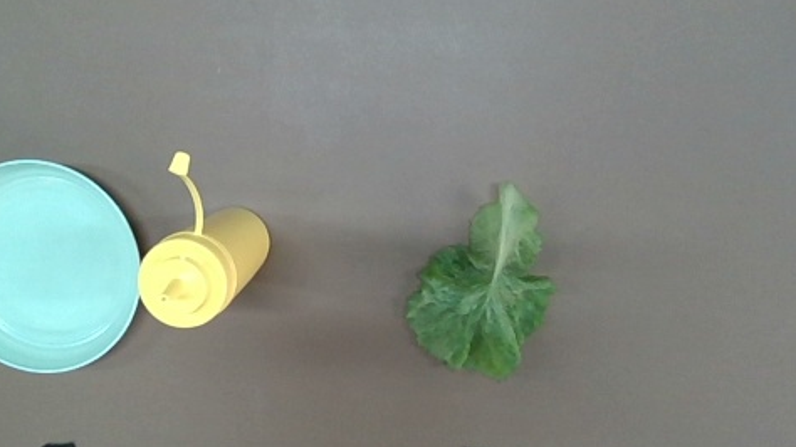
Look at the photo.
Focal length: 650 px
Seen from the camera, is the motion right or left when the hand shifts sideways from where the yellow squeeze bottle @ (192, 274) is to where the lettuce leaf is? right
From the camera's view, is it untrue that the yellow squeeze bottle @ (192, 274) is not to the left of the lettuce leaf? yes
